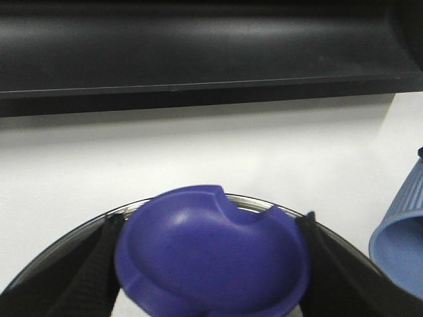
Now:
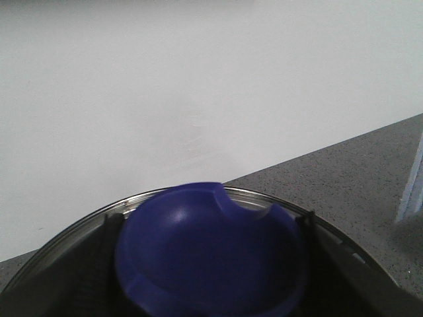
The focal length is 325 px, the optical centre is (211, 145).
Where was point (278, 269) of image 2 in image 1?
on the gripper
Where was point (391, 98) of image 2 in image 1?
out of view
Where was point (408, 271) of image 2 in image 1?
out of view
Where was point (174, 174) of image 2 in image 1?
hidden
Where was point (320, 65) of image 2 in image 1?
out of view
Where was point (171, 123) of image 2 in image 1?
hidden
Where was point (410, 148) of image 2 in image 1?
out of view
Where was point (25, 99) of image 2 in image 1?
hidden
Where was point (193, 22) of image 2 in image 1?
[324, 149]
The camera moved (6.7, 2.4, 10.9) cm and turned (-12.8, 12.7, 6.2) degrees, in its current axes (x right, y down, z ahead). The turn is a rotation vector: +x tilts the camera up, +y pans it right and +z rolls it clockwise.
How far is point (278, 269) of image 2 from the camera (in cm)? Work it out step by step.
In image 1: it moves with the camera, so can't triangulate
Estimated depth ≈ 9.6 cm
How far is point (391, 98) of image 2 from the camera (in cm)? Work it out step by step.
In image 1: out of view, so can't triangulate
Estimated depth ≈ 55.9 cm
